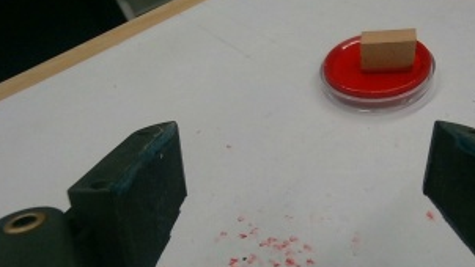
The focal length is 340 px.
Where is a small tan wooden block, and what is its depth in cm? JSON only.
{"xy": [386, 44], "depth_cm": 22.3}
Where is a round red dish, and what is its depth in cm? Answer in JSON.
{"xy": [384, 90], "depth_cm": 22.5}
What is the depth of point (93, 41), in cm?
43.7
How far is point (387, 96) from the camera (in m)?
0.225
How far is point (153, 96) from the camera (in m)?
0.298
